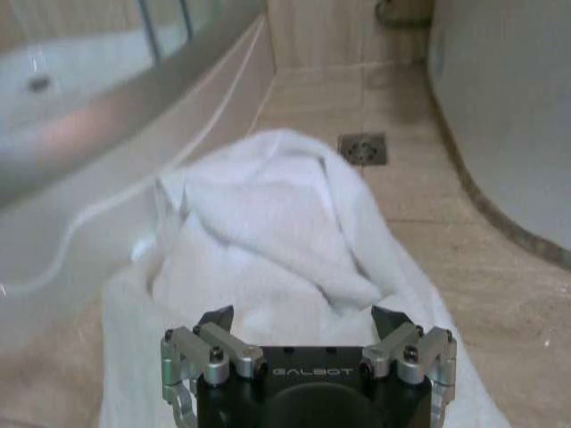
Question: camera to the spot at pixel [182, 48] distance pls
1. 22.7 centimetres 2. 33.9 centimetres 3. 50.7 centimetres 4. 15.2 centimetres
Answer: 3

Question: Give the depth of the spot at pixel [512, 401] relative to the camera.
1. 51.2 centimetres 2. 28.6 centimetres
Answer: 2

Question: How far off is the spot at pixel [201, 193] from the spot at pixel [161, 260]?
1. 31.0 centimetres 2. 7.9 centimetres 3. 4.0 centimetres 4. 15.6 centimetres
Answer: 2

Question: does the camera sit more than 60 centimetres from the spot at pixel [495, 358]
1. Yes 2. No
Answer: 2

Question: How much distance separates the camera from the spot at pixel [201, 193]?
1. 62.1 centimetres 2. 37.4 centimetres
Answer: 2

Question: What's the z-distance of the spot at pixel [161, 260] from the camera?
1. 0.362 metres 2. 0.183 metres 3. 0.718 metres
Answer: 1

